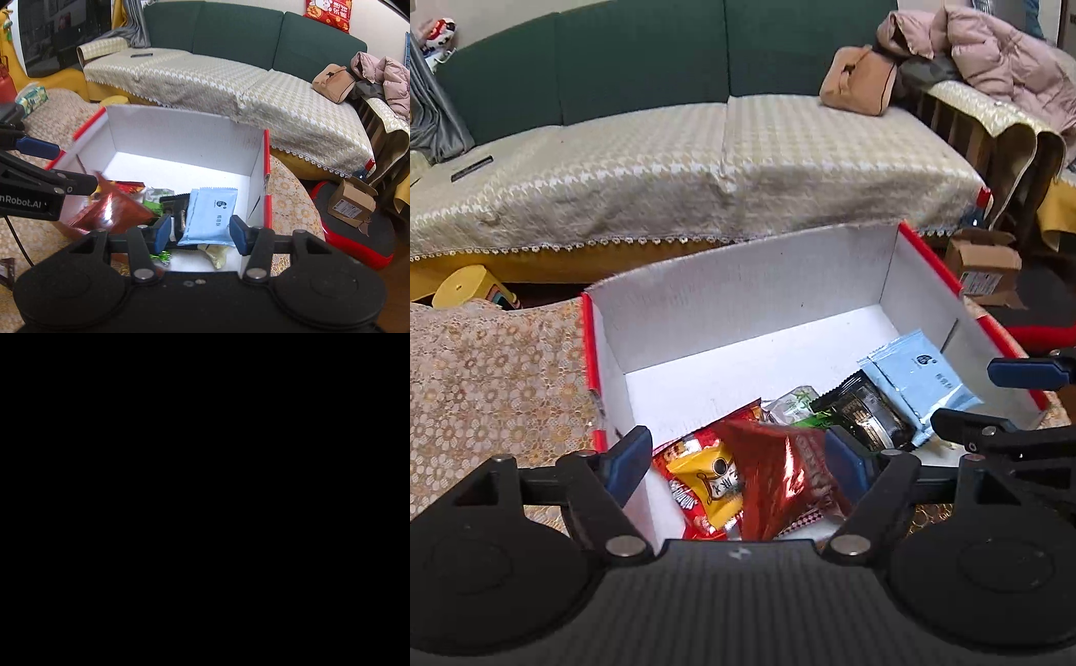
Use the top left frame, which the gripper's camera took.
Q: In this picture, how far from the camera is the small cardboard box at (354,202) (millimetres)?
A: 582mm.
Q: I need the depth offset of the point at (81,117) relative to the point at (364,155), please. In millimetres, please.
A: -125mm.
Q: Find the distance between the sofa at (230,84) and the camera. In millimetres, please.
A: 791mm.
